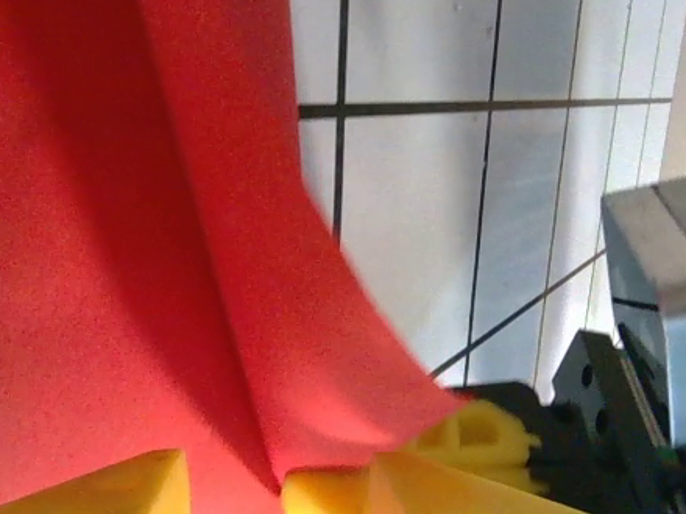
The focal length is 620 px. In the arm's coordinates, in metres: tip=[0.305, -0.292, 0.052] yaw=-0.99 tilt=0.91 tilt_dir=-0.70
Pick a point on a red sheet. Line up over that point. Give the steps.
Red sheet: at (31, 77)
Going straight down, the gripper lands at: (106, 398)
Offset right in the picture ≈ -0.010 m
Offset up in the picture ≈ 0.061 m
Picture right, in the arm's axes = (cos(yaw), sin(yaw)) = (cos(-0.99), sin(-0.99)) = (0.549, -0.836)
Picture up, in the arm's axes = (-sin(yaw), cos(yaw)) = (0.836, 0.549)
Move = offset right * picture right + offset up * picture up = -0.010 * (0.549, -0.836) + 0.061 * (0.836, 0.549) = (0.046, 0.042) m
Goal = tip + move = (0.305, -0.292) + (0.046, 0.042) = (0.351, -0.250) m
Distance to move = sqrt(0.046^2 + 0.042^2) = 0.062 m
Lined up before the move (within 0.02 m)? 0.062 >= 0.02, so no
